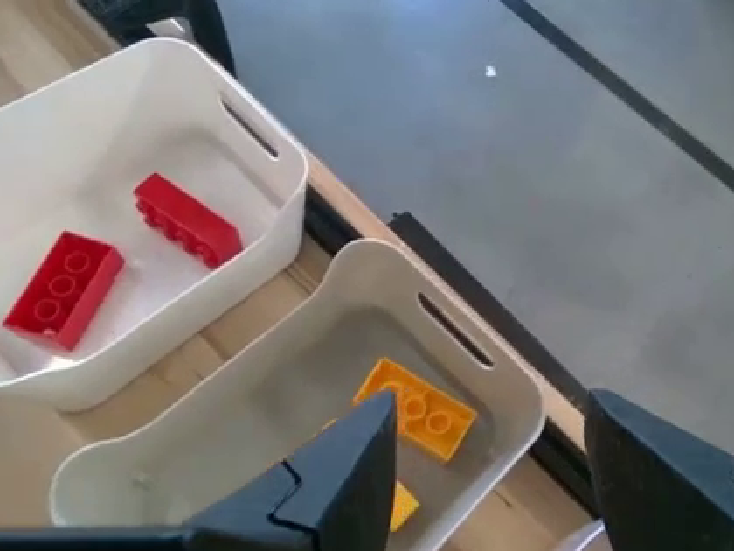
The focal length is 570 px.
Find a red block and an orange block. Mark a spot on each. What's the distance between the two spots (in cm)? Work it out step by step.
Red block: pixel (55, 308), depth ~ 31.9 cm
Orange block: pixel (436, 417), depth ~ 33.6 cm
Offset in the image plane ~ 22.6 cm
Depth offset = 33.6 - 31.9 = 1.7 cm
Distance = sqrt(offset in the image plane**2 + depth offset**2) = sqrt(22.6**2 + 1.7**2) = 22.7 cm
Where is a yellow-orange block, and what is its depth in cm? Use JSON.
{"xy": [408, 504], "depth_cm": 30.5}
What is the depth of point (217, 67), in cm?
33.3
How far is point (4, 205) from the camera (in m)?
0.33
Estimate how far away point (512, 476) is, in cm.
34.3
